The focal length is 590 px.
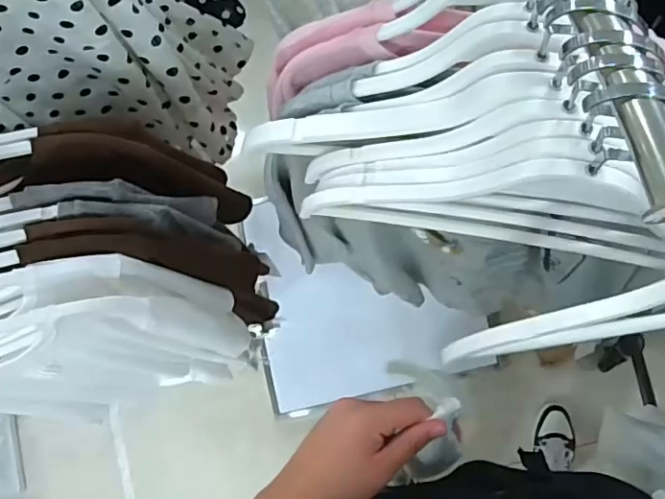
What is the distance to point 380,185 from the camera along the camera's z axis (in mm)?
417

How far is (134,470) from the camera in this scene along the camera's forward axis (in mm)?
1500

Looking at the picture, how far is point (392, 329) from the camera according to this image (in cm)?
127.5

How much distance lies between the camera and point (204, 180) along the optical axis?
0.669 metres

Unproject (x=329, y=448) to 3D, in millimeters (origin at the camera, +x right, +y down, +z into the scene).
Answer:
(-3, 146, 415)

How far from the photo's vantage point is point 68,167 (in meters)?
0.541

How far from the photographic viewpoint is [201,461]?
1562 millimetres

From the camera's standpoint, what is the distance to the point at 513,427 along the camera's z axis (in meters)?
1.325

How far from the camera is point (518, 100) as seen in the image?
1.114ft

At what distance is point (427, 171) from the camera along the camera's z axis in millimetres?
395
